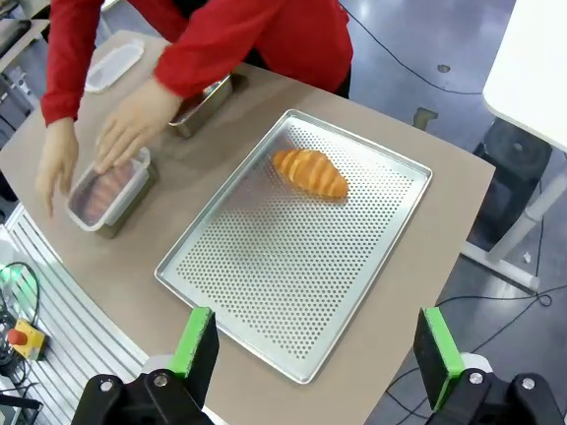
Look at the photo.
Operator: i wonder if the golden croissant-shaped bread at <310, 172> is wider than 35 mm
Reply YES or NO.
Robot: YES.
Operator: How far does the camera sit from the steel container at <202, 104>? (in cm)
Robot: 65.5
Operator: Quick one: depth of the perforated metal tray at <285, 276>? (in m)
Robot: 0.539
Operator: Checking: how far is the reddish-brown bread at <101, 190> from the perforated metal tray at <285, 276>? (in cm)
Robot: 39.8
